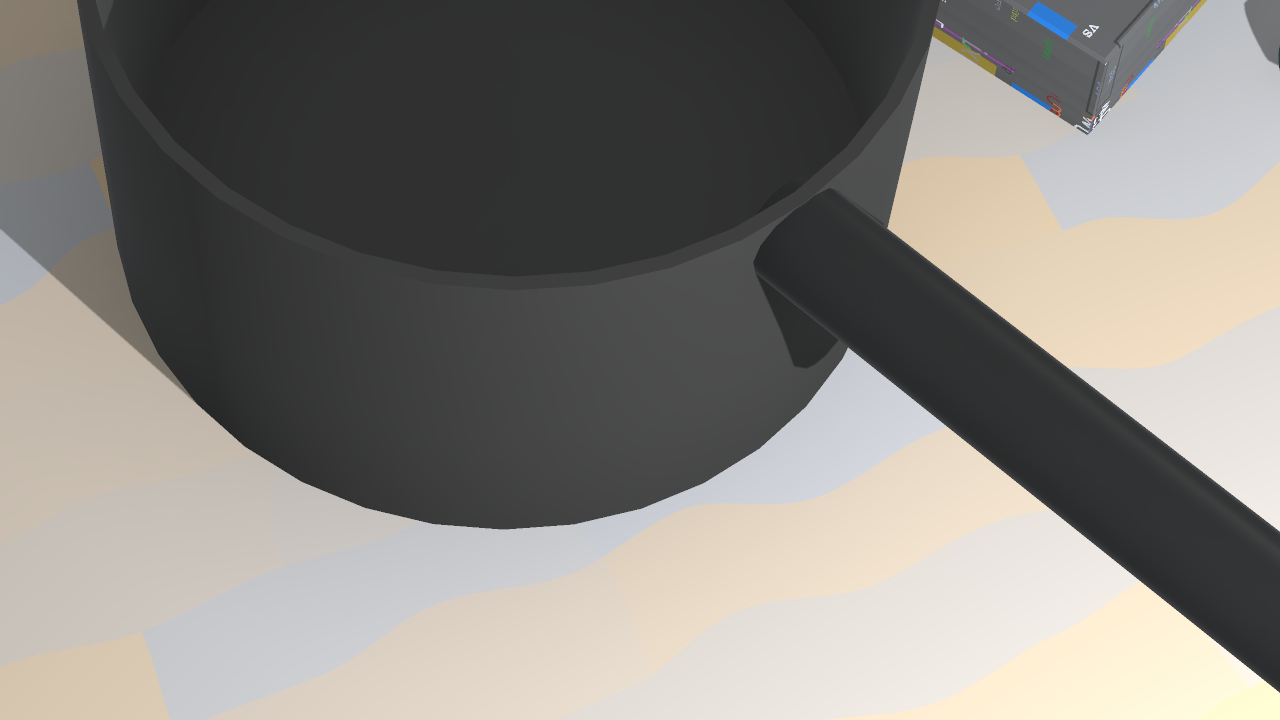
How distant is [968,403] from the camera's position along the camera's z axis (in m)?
0.725

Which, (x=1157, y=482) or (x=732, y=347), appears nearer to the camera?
(x=1157, y=482)

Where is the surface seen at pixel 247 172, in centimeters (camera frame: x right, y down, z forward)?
(-8.4, -4.0, 85.9)

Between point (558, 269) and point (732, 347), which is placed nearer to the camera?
point (732, 347)

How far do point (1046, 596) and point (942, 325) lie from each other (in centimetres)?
10.7

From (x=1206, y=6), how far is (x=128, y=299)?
0.816 ft

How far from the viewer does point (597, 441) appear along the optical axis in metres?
0.794

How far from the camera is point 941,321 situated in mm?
732

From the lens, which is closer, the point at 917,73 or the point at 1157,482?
the point at 1157,482

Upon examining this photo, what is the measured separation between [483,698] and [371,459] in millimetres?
53

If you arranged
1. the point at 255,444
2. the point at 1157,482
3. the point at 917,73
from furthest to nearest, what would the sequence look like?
the point at 255,444 > the point at 917,73 > the point at 1157,482

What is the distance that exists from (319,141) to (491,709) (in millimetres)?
138

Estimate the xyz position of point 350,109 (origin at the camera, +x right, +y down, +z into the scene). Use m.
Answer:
(-0.062, -0.054, 0.869)

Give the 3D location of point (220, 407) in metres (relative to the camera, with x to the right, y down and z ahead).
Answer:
(-0.086, 0.010, 0.823)

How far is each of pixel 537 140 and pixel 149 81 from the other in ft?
0.277

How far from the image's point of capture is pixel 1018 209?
86.8 centimetres

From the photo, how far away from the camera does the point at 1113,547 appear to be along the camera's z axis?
2.326ft

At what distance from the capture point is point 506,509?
0.814 m

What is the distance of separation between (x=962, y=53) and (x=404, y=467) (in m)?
0.170

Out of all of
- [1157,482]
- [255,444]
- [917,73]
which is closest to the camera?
[1157,482]

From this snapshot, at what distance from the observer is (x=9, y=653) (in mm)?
801

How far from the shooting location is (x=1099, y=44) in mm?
858

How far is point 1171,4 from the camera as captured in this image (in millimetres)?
874
